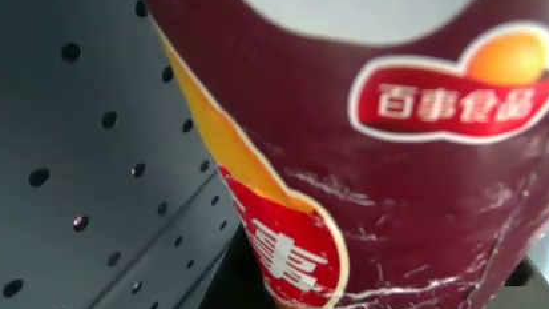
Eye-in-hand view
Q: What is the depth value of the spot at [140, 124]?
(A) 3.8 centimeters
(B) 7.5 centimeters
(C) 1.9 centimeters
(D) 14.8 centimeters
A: D
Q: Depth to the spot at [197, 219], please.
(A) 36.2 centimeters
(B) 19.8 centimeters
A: B
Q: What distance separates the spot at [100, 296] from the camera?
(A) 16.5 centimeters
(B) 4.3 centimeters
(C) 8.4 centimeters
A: A
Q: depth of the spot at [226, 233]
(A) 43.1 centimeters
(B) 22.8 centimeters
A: B
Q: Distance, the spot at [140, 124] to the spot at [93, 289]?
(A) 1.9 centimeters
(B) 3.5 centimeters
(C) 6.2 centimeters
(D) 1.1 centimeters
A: C
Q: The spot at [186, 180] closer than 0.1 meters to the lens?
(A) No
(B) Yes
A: A
